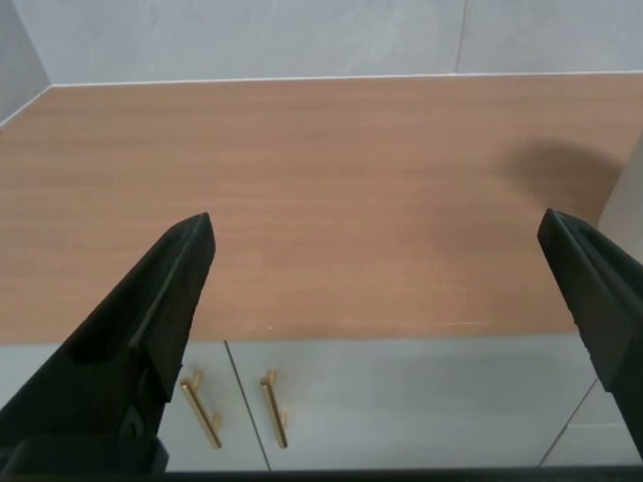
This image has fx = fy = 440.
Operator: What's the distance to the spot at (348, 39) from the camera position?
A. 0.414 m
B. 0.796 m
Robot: B.
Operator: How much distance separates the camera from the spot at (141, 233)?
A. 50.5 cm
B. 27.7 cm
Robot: A.
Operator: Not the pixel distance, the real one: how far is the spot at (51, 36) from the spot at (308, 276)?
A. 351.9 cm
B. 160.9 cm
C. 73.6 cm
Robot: C.
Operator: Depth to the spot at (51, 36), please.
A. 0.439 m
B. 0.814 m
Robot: B.
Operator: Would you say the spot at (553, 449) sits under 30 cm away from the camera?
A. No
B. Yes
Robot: A.
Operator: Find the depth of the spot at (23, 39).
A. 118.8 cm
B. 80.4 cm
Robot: B.
